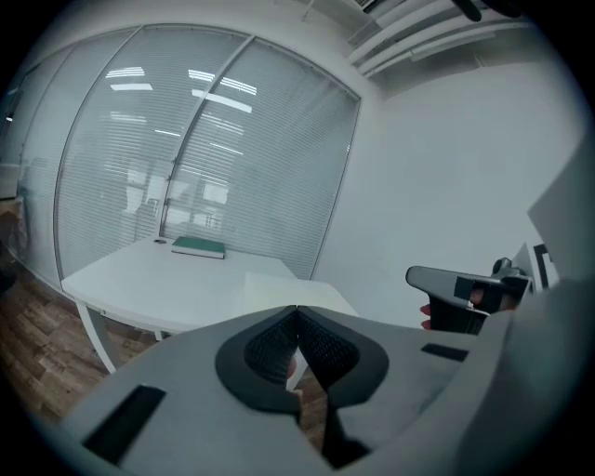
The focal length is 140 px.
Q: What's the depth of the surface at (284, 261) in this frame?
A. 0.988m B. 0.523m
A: A
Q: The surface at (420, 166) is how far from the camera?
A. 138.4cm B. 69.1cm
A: B
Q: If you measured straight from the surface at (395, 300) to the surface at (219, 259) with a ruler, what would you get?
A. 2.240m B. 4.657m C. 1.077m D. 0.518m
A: C
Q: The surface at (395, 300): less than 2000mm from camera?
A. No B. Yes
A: B
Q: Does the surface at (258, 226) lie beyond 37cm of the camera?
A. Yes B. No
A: A
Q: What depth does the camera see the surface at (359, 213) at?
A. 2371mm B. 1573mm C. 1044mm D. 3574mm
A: C
